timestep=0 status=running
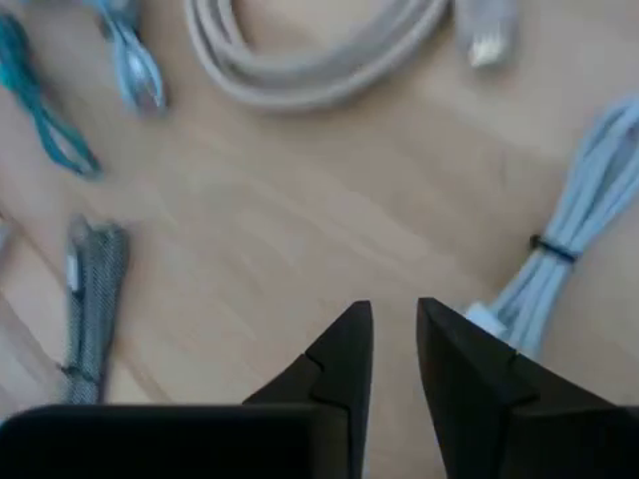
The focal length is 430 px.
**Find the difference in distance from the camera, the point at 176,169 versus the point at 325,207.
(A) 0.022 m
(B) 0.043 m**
B

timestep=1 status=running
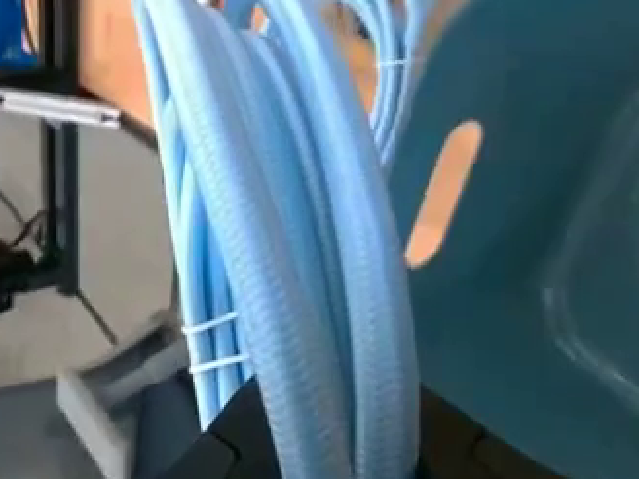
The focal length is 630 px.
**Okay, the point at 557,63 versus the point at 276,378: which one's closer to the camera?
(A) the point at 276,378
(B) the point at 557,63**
A

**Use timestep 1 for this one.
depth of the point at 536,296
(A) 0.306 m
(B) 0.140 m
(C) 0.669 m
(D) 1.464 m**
A

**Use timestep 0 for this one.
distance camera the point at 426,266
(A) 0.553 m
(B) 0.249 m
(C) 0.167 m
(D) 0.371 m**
C

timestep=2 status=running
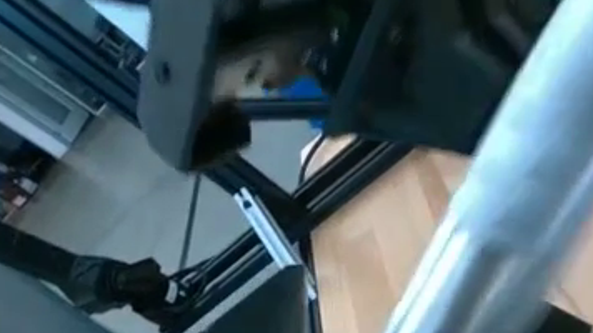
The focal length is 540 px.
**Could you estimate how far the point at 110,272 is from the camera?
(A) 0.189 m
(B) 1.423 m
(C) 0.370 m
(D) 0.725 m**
D

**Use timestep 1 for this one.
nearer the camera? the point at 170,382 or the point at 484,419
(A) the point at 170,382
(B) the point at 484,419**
B

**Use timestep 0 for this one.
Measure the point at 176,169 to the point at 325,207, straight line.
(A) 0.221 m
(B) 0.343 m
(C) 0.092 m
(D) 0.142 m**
C

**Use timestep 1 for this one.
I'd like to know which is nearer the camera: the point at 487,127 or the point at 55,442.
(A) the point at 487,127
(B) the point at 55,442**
A

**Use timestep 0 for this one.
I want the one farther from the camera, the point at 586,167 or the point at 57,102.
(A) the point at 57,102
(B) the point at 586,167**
A

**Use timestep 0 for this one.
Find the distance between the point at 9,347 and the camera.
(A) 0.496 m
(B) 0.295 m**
B

